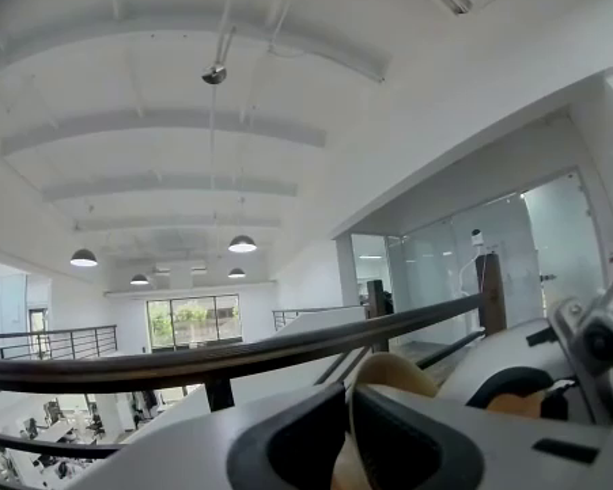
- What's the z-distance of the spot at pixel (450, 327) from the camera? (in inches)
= 126.2
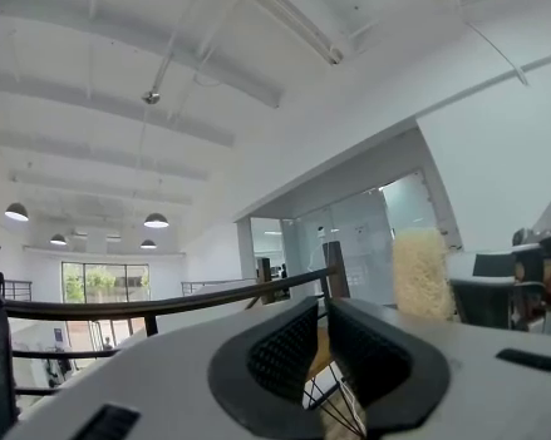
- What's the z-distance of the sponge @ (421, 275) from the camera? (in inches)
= 4.5
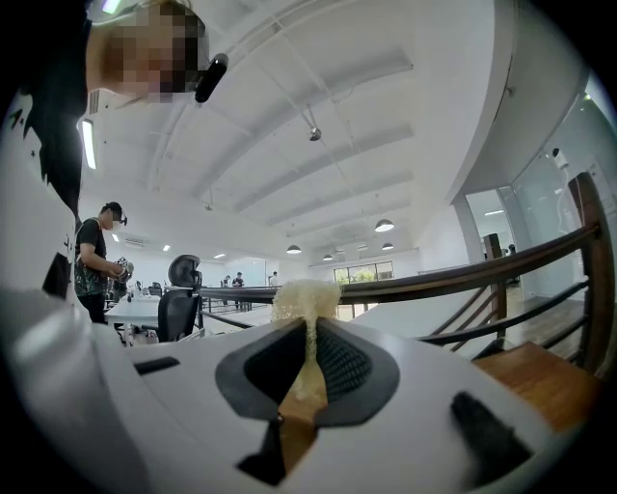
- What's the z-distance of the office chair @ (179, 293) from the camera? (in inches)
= 23.5
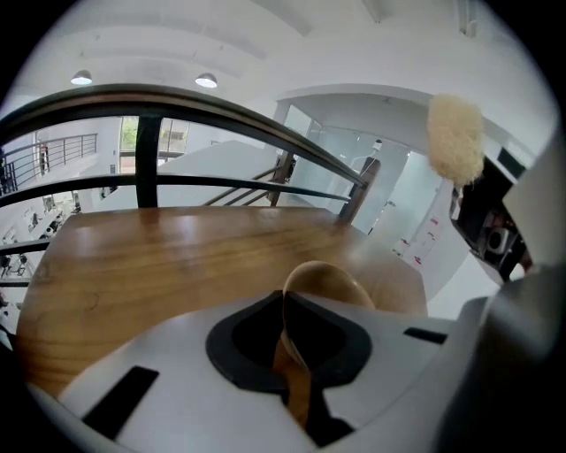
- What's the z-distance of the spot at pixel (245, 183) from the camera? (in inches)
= 19.5
